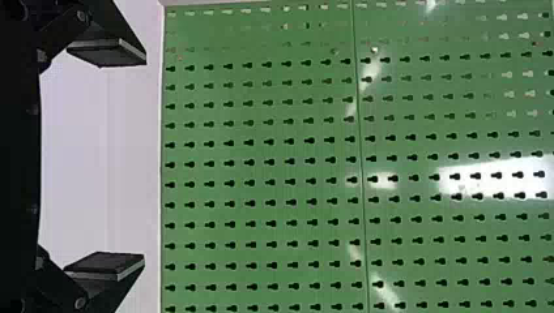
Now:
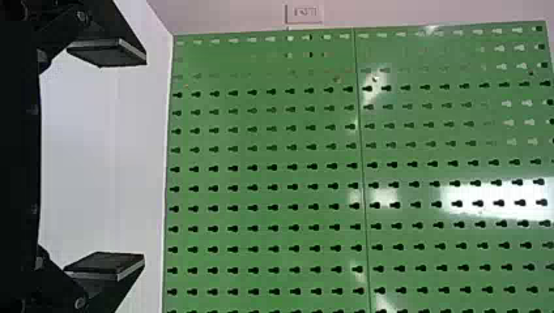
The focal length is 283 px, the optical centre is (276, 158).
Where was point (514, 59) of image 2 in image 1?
[516, 28]
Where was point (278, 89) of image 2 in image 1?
[274, 62]
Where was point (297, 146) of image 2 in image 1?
[294, 120]
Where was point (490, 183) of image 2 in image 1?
[488, 155]
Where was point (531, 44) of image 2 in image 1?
[534, 13]
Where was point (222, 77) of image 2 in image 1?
[216, 50]
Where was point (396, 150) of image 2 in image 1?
[394, 123]
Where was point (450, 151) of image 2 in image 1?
[448, 124]
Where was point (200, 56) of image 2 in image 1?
[193, 28]
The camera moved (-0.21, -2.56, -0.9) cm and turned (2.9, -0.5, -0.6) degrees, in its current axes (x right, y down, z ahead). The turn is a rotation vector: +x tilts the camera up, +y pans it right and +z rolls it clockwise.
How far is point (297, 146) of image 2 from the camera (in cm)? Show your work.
Match in image 1: (294, 120)
Lens distortion: small
With the camera's turn undone = (294, 120) rotated by (-2.9, 0.5, 0.6) degrees = (297, 135)
Parallax in y = 135 - 146 = -11 px
Pixels from centre = 135 - 158 = -23 px
Depth = (focal length * move down - pixels from centre * move ahead) / parallax = (283 * (-2.56) - (-23) * (-0.9)) / (-11) = (-724.48 - 20.7) / (-11) = -745.18 / (-11) = 67.7 cm
